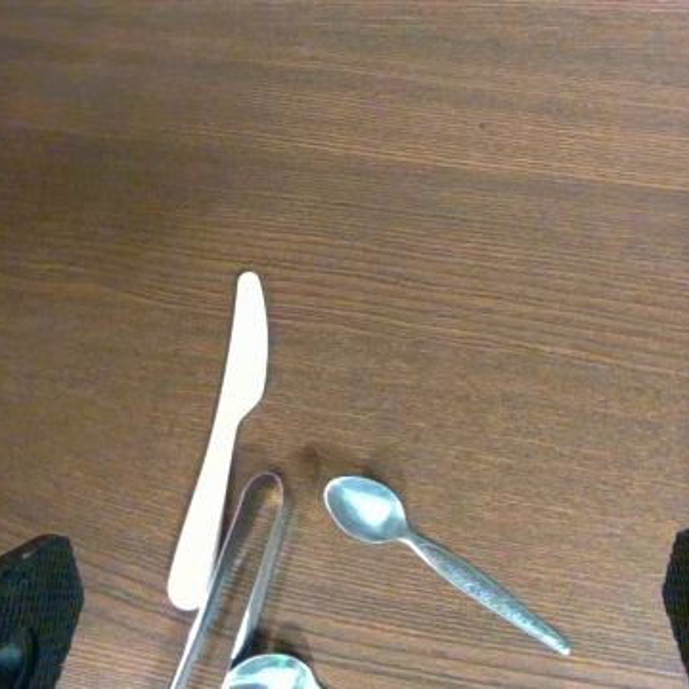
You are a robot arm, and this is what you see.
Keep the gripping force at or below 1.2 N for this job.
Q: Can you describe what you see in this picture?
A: A pale knife, metal tongs, a small metal spoon and a partly visible shiny rounded metal piece lie on a dark brown wood-grain surface, with black gripper parts at the edges.
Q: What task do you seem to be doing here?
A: I seem to be getting ready to pick up or sort utensils.
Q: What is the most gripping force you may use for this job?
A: I may use at most 1.2 N of gripping force.
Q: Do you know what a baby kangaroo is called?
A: A joey
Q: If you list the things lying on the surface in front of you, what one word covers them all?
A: Utensils
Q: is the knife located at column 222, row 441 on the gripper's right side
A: No
